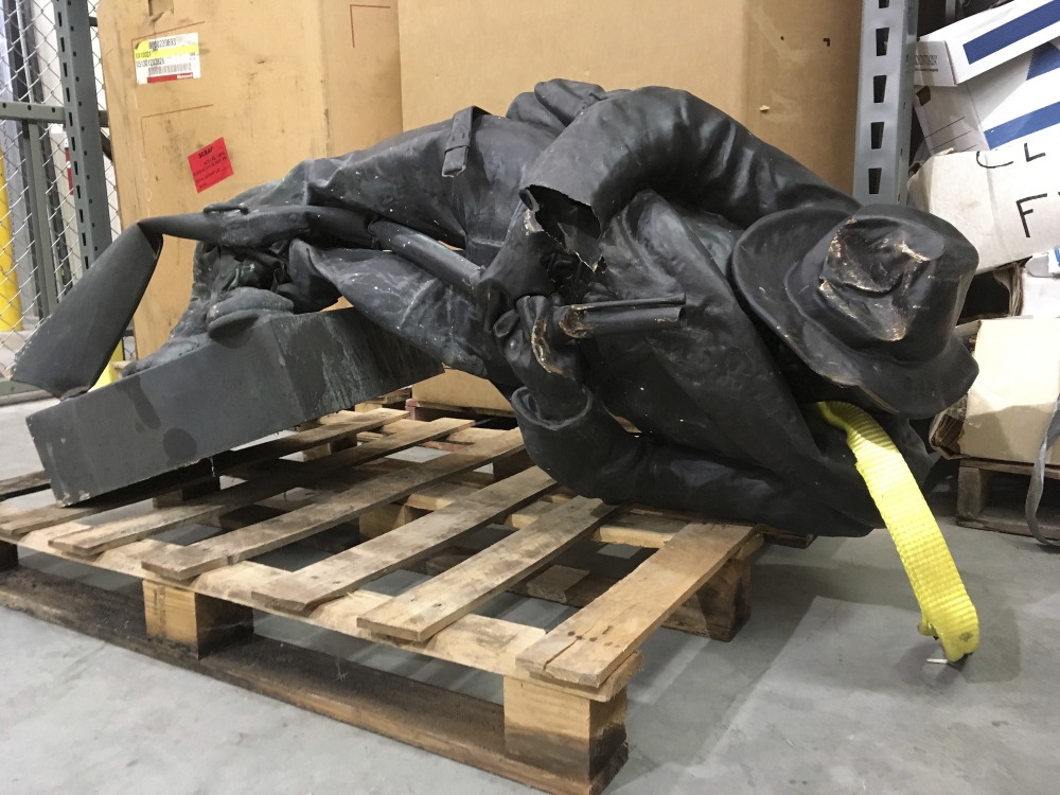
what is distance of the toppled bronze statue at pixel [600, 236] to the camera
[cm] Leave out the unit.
156.4
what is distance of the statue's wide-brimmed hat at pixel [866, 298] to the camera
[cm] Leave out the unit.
147.4
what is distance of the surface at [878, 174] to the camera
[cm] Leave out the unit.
233.8
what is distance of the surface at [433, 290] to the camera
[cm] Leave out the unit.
189.6
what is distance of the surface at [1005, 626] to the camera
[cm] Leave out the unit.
183.6
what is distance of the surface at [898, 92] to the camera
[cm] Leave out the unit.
229.5
